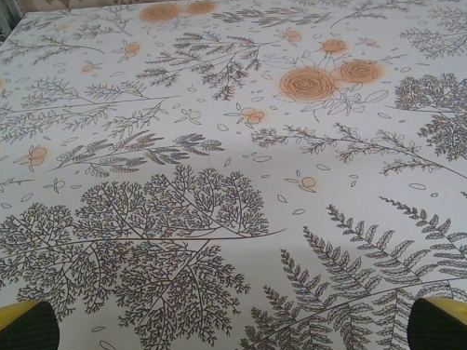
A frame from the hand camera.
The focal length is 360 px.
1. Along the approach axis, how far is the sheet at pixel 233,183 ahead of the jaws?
approximately 12.1 centimeters
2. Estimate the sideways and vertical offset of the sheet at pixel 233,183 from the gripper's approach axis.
0.3 centimeters to the right, 2.1 centimeters down
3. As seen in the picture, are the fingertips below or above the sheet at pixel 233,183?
below
